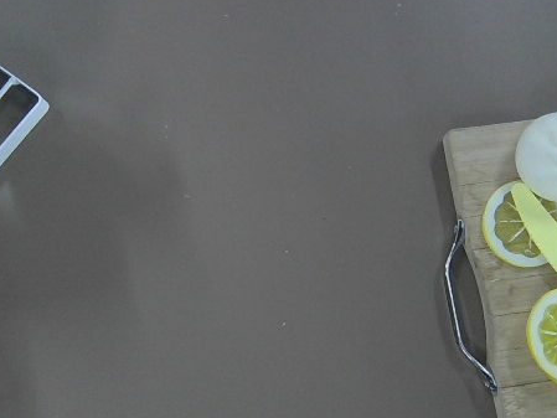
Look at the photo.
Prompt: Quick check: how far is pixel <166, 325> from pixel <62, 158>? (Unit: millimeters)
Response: 134 mm

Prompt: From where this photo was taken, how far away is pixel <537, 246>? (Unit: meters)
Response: 0.360 m

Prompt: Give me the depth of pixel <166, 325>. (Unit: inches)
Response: 14.8 in

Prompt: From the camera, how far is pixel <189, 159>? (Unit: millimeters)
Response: 398 mm

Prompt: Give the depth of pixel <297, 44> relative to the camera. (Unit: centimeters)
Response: 41.6 cm

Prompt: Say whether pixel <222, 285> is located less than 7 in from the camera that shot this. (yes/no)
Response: no

